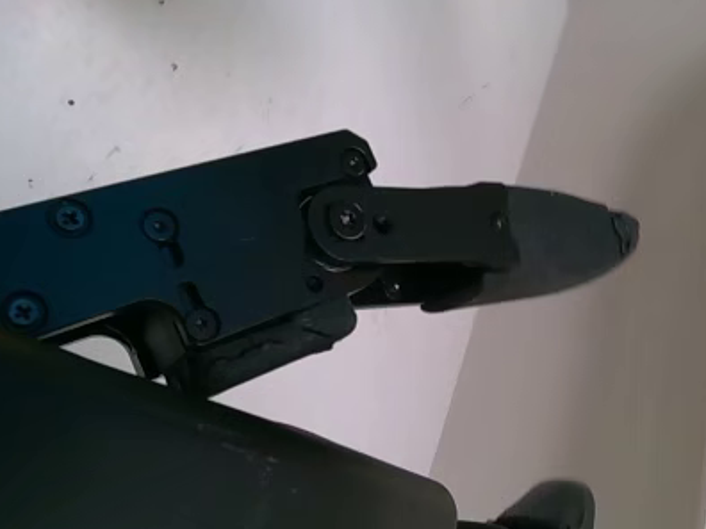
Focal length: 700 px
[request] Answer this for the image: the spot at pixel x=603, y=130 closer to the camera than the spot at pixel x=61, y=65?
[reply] Nope
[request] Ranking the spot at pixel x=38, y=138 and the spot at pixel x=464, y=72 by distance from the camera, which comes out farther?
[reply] The spot at pixel x=464, y=72
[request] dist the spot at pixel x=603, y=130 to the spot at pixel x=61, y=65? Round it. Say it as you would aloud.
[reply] Eighty-nine centimetres
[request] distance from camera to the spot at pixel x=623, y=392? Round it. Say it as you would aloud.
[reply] Eighty-one centimetres
